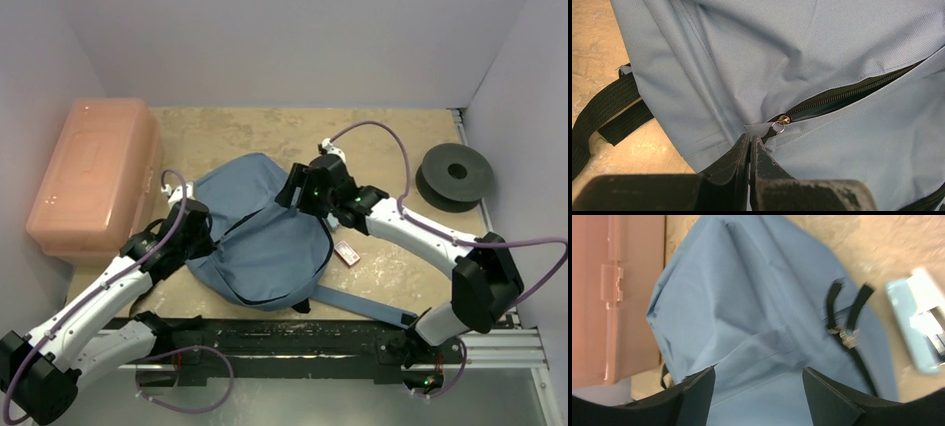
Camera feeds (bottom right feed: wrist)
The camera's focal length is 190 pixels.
Quick check: fingertips to the pink box at [616, 294], along the approach axis, how far?
A) 23.8 cm
B) 38.7 cm
A
Where does the pink box at [616, 294] sit laterally compared with the fingertips?
A) 28.6 cm left
B) 28.6 cm right
A
